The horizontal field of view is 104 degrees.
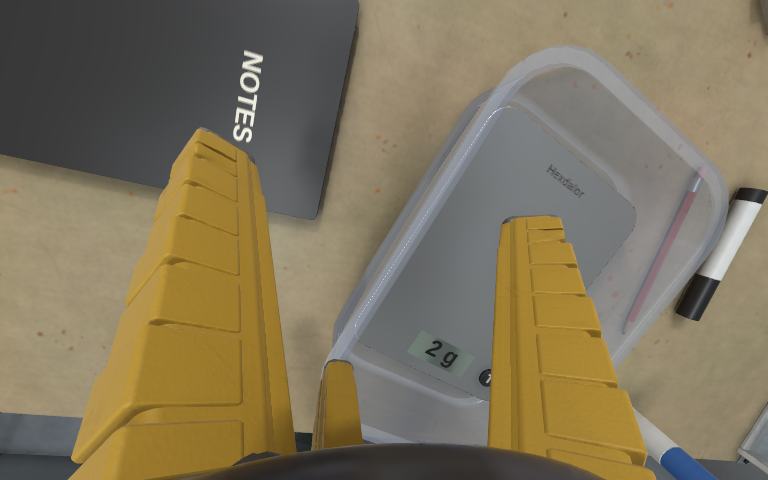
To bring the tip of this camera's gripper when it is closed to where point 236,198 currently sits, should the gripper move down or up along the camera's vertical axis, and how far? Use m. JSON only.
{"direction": "up", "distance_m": 0.023}

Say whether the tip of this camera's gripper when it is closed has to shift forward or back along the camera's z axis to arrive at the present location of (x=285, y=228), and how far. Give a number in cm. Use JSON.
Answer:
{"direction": "forward", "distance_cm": 10.2}

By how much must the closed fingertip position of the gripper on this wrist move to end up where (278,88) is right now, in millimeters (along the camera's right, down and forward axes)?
(-63, -113, 66)

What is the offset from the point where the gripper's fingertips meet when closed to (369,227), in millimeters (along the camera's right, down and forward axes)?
(-4, -22, 113)

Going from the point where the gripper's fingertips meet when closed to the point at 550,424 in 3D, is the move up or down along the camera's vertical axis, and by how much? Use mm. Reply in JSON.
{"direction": "down", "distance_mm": 23}

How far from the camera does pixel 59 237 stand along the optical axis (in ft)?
0.705

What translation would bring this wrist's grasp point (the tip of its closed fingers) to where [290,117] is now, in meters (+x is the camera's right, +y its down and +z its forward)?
(-0.056, -0.096, 0.071)

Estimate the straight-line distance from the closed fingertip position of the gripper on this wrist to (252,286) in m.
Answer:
0.074

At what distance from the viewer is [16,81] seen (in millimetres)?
179

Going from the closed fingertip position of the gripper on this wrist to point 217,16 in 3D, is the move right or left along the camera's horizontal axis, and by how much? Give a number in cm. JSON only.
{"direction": "left", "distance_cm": 9.5}

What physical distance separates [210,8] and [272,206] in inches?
4.91

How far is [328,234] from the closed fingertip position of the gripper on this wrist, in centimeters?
11.6

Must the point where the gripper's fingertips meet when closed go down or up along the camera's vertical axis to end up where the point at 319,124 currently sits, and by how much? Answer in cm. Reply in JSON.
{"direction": "up", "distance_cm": 9.2}

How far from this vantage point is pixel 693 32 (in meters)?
0.246

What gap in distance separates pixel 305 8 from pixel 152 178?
15.0cm

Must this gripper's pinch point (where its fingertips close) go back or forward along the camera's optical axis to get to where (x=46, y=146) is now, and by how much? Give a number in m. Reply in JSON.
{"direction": "forward", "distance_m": 0.055}

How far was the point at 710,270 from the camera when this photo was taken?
298 millimetres

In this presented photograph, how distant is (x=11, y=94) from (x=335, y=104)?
19.1 centimetres

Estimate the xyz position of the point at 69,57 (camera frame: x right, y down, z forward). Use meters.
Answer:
(-0.188, -0.109, 0.180)

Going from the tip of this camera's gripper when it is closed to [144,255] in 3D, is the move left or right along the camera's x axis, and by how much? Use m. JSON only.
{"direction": "left", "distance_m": 0.042}
